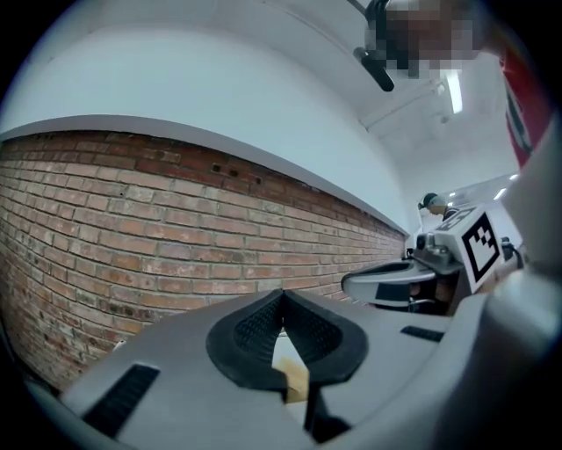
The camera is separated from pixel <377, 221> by 51.2 in.
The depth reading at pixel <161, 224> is 14.6 in.
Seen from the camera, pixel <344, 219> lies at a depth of 36.3 in.
